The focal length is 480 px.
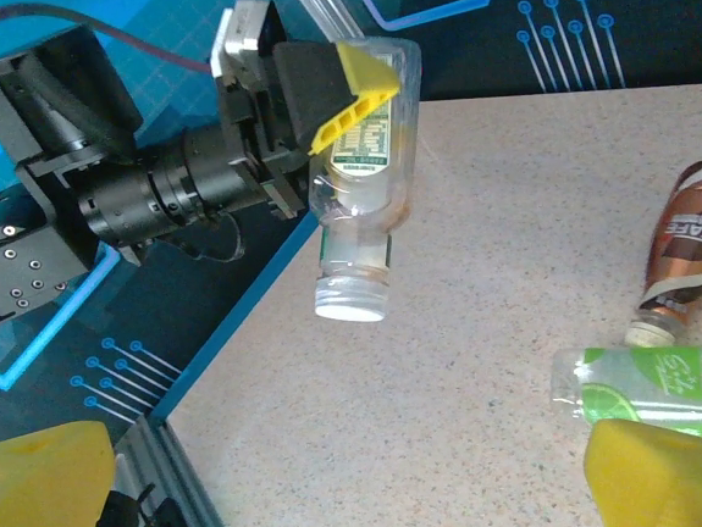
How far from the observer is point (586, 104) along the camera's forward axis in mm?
614

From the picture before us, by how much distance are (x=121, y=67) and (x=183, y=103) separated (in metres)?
0.10

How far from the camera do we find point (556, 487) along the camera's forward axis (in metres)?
0.37

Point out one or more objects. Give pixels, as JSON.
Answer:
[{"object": "clear bottle", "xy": [355, 201]}]

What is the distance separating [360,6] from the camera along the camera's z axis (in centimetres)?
79.0

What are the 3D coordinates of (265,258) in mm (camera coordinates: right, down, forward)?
(-156, -10, 868)

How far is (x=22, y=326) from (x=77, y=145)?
1.806ft

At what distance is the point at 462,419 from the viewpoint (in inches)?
17.77

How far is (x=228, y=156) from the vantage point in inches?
9.66

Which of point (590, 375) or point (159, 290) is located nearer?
point (590, 375)

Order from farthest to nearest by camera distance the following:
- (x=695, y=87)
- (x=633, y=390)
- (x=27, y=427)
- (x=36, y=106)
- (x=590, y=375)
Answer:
(x=27, y=427), (x=695, y=87), (x=590, y=375), (x=633, y=390), (x=36, y=106)

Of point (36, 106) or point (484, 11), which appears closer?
point (36, 106)

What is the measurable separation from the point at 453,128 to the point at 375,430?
0.49 metres

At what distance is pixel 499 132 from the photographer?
0.68 meters

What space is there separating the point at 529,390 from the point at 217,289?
1.847 ft

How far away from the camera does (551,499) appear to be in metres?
0.37

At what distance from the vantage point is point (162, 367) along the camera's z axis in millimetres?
801

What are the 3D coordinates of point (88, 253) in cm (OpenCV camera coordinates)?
(-15.6, -0.6, 27.9)
